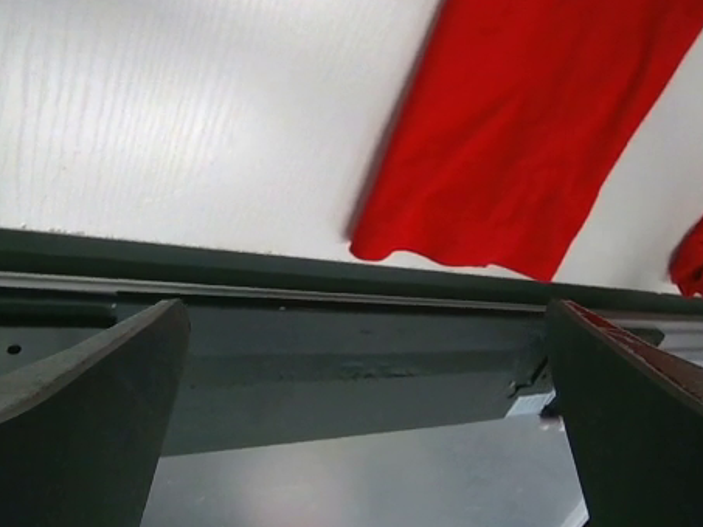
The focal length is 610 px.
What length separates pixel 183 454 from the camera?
428mm

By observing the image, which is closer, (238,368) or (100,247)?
(100,247)

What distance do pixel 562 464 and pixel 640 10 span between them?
0.611m

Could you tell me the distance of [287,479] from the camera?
0.509 metres

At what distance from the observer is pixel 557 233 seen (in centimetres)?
45.8

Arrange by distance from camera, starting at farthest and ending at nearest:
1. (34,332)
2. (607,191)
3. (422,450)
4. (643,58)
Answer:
1. (422,450)
2. (607,191)
3. (643,58)
4. (34,332)

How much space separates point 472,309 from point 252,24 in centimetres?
30.1

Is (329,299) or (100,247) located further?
(329,299)

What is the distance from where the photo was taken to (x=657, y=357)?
0.102m

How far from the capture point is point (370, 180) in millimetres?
361

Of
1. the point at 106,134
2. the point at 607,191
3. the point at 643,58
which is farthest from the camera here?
the point at 607,191

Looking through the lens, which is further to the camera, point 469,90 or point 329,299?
point 329,299

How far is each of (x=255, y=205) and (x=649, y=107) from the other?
29.6 centimetres

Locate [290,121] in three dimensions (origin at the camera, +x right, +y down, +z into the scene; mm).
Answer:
(-31, -73, 312)

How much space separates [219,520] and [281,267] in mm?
250

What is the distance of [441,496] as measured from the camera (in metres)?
0.678

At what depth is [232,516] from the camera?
1.655ft

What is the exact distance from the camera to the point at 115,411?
0.111 meters

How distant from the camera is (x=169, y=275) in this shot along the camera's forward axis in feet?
1.104

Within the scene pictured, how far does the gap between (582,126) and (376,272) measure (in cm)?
17.2

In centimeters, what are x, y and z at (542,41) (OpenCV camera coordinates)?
(11.1, -13.0, 34.5)

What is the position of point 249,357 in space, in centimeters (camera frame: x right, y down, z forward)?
(-6.6, 6.1, 40.0)

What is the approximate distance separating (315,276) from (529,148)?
16.0cm
